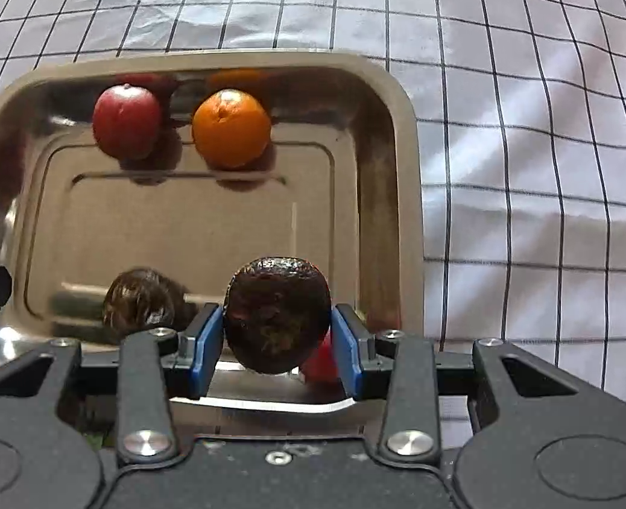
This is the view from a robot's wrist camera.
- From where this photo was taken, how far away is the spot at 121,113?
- 212 mm
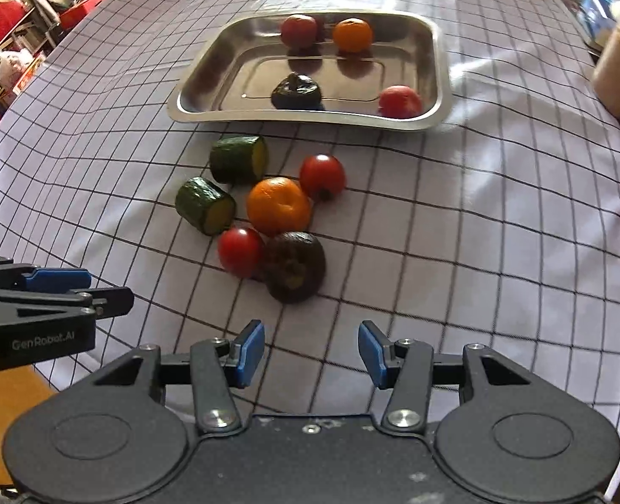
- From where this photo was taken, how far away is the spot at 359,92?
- 267 mm
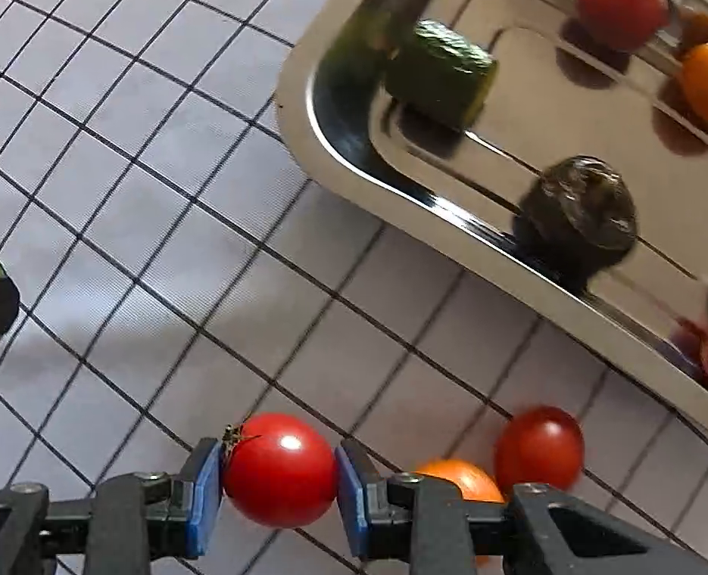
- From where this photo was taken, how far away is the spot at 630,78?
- 234 mm
